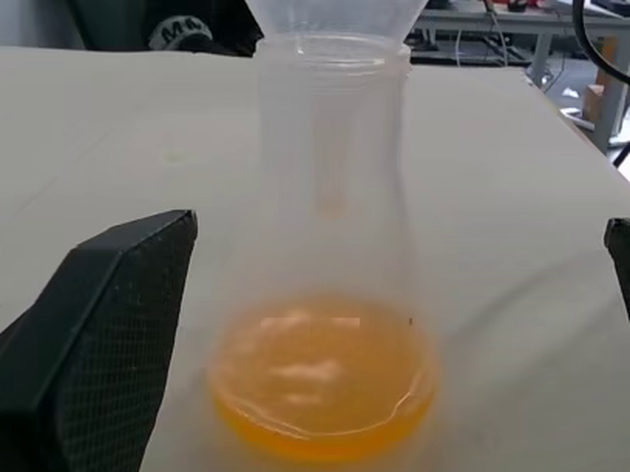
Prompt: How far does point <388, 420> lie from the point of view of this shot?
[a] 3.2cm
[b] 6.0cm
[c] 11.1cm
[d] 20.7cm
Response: [d]

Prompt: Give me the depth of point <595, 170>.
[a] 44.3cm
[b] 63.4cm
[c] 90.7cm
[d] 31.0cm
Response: [a]

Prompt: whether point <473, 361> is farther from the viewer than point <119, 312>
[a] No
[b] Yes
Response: [b]

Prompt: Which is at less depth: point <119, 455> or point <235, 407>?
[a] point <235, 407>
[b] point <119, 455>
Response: [b]

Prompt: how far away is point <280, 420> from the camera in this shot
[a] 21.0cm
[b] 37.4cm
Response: [a]

